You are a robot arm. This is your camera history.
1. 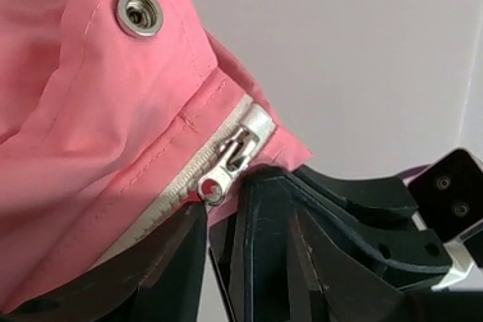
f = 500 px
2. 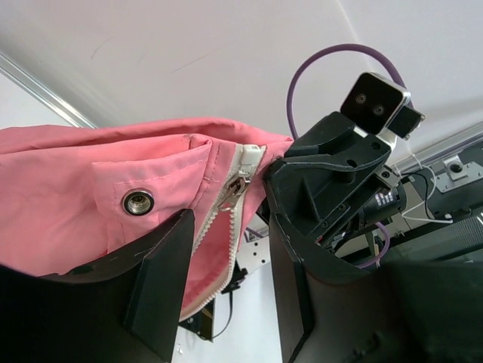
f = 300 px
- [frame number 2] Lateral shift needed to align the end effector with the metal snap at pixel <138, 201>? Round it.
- 4 centimeters left.
